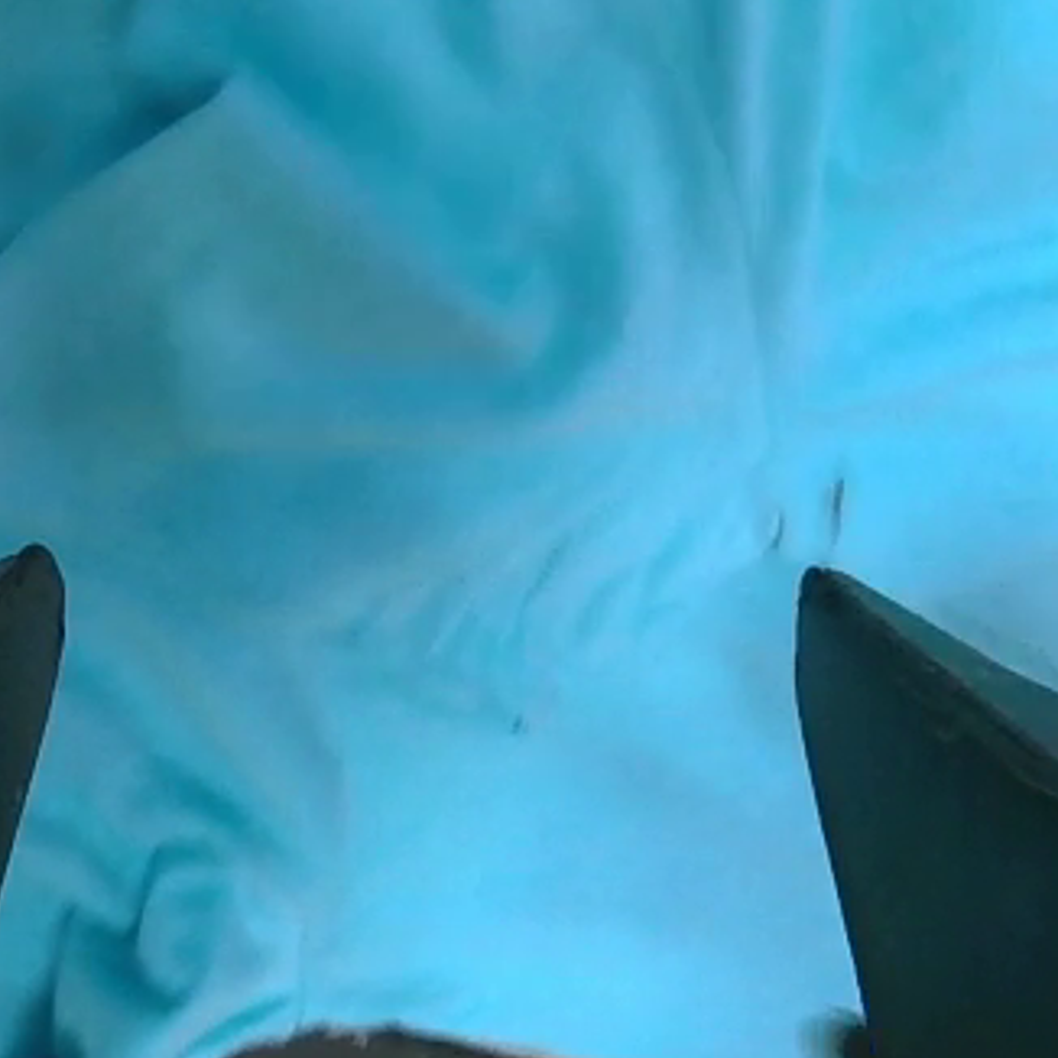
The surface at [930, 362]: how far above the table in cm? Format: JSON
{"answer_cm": 0.0}
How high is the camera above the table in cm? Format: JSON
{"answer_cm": 19.7}
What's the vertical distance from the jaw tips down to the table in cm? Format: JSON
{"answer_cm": 8.9}
